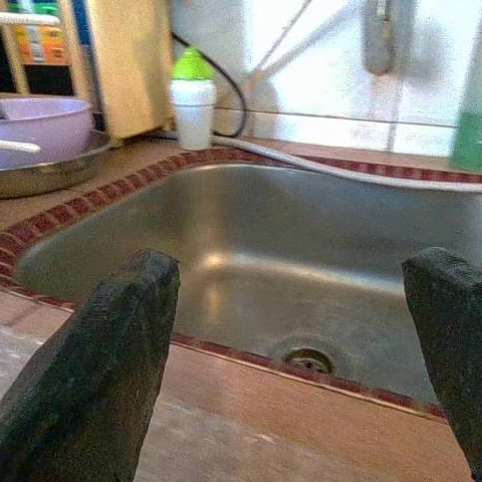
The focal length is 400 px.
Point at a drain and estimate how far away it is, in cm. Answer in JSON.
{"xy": [308, 358], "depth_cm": 40.2}
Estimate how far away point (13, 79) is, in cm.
45.9
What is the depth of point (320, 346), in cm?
41.6
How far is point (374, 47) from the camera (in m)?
0.405
